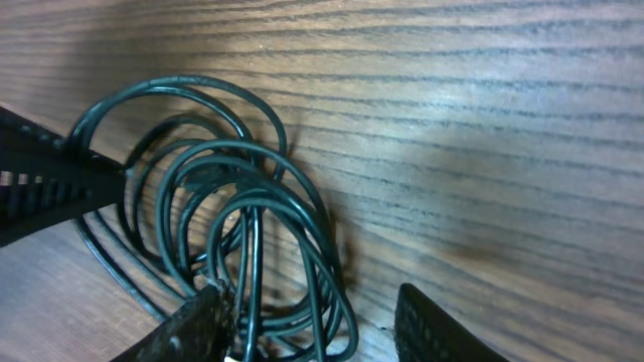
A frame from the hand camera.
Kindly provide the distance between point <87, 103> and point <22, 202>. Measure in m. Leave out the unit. 0.094
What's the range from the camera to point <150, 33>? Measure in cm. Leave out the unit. 17.9
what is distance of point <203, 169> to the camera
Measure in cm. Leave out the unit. 15.4
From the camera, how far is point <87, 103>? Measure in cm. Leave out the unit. 19.9
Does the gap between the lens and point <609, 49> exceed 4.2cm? Yes.
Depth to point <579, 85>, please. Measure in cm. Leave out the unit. 10.7
